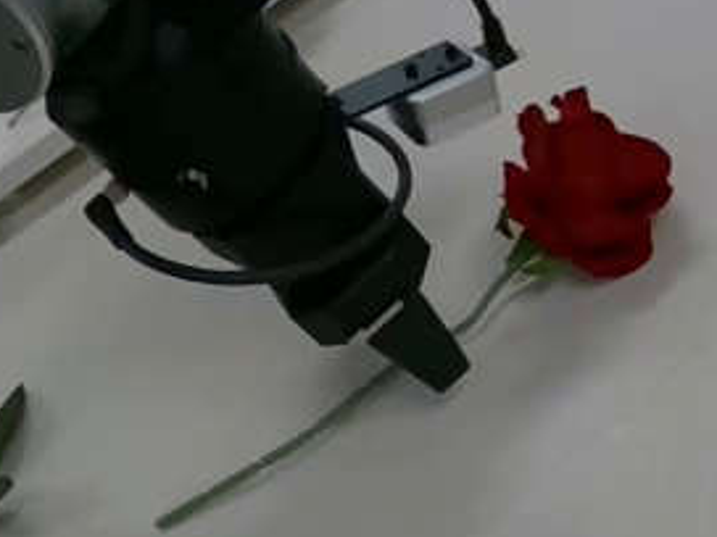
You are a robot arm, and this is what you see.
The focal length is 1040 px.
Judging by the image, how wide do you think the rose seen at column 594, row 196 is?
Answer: 6.8 cm.
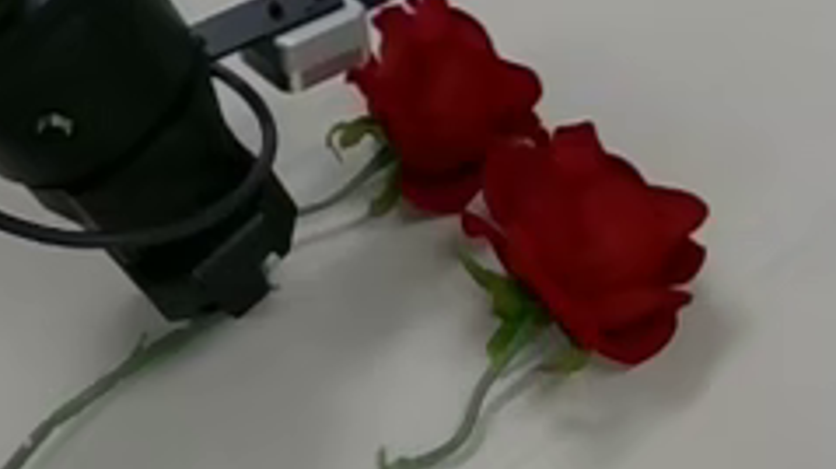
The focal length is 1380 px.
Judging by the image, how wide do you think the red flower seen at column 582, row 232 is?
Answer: 8.6 cm.
